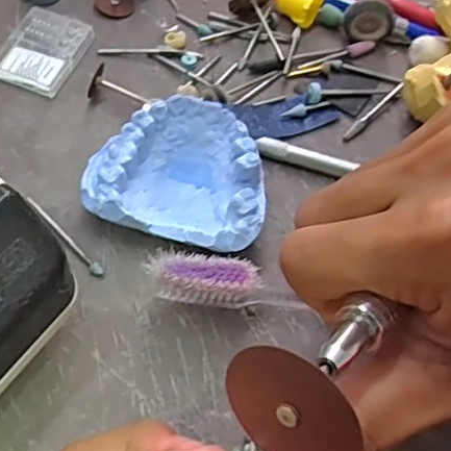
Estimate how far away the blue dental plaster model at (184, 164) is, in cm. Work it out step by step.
Opposite edges: (80, 183), (265, 184)
Actual size ≈ 7.4 cm
Size in the image = sqrt((265 - 80)^2 + (184 - 183)^2) = 185 px
Focal length ≈ 620 px
Depth = focal length * actual size / size in the image = 620 * 7.4 / 185 = 24.8 cm
